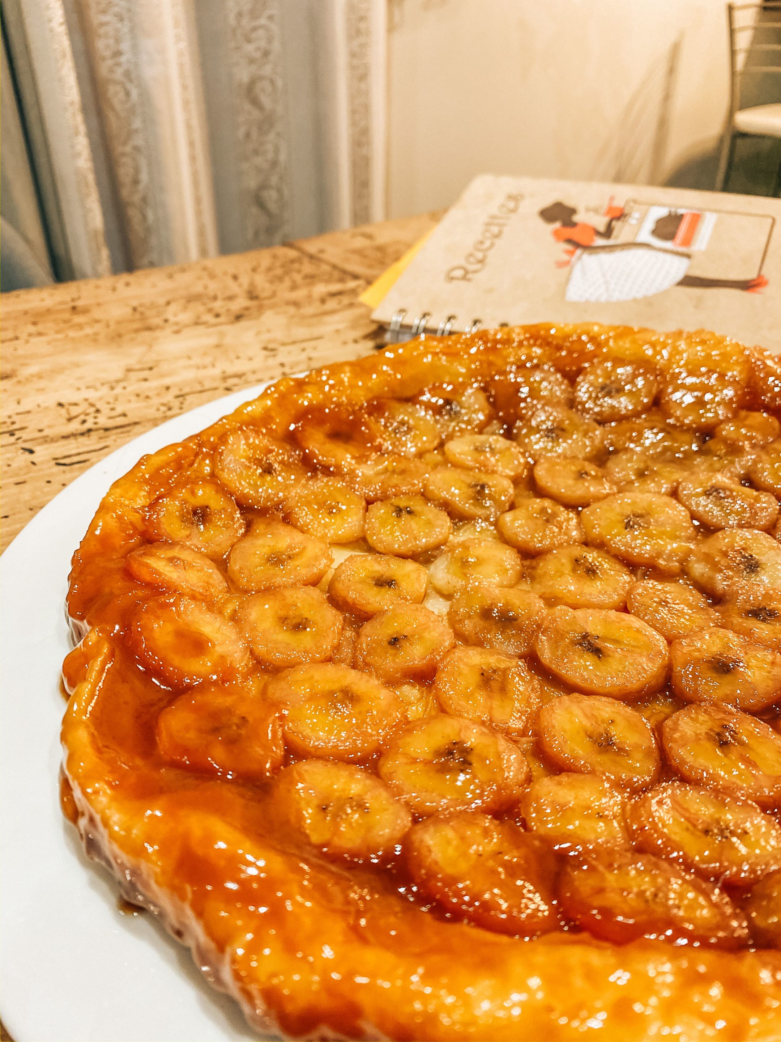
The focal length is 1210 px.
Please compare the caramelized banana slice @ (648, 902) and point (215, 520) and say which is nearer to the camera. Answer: the caramelized banana slice @ (648, 902)
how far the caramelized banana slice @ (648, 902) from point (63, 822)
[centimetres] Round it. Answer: 12 cm
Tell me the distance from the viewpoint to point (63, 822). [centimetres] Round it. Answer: 25 cm
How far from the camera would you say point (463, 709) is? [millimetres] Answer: 263 mm
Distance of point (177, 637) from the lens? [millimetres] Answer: 268 mm
